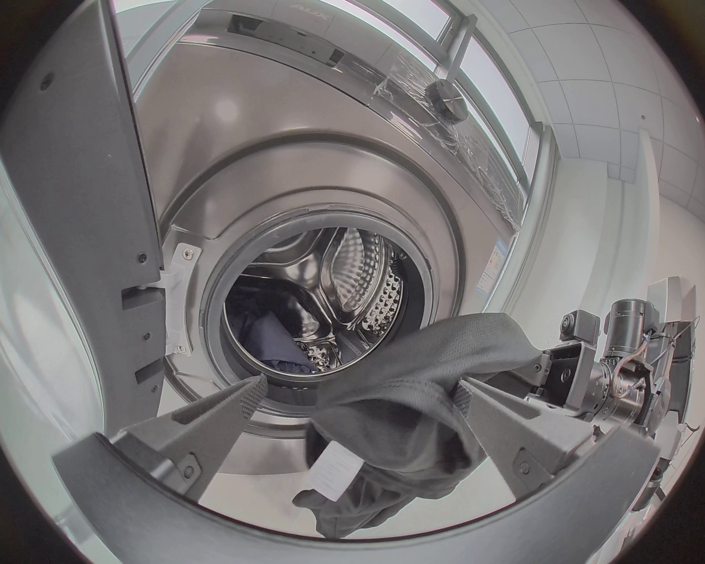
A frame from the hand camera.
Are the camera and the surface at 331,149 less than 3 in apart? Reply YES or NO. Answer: NO.
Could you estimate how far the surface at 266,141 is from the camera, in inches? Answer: 5.2 in.
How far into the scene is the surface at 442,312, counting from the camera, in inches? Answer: 12.2 in.
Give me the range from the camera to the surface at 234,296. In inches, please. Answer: 17.3 in.
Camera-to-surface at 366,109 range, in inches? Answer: 5.7 in.
